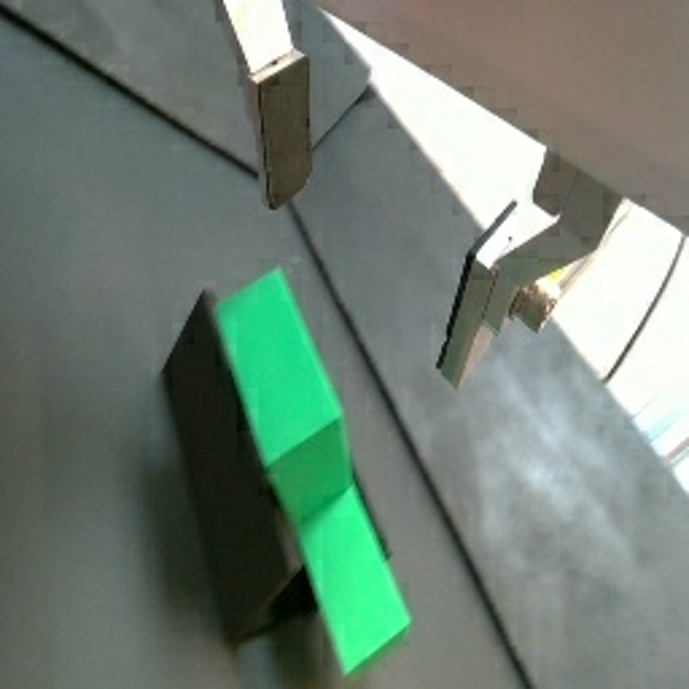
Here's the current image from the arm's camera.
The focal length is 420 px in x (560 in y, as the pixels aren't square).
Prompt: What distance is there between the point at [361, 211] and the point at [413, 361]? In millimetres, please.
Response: 177

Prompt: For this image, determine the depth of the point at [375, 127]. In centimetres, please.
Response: 60

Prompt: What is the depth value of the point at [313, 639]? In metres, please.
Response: 0.21

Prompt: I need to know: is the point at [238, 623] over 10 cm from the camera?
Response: yes

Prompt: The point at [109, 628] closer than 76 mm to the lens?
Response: no

